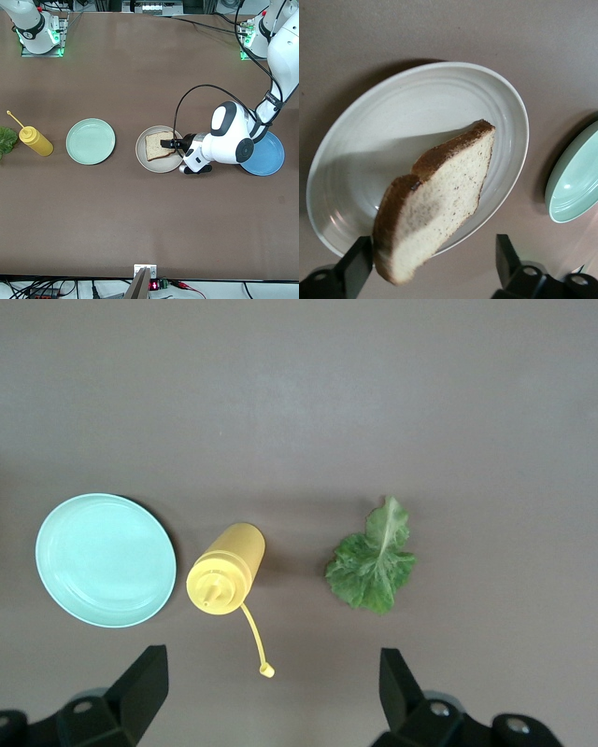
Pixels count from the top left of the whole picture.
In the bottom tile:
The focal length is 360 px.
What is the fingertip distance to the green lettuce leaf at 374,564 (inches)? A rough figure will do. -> ~14 inches.
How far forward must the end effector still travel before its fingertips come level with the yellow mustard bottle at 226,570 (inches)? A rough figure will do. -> ~8 inches.
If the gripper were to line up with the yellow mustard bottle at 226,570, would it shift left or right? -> Left.
